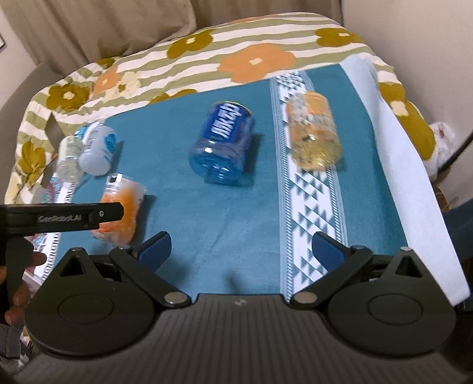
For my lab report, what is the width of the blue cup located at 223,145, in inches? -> ~2.3 inches.
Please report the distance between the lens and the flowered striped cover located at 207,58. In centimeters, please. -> ~83.3 centimeters.
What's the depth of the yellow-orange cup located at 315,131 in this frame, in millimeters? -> ~216 millimeters.
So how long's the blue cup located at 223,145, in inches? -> ~4.2 inches.
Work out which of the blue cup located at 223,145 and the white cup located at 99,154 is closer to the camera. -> The blue cup.
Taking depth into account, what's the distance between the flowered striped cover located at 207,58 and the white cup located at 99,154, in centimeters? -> ~71.1 centimeters.
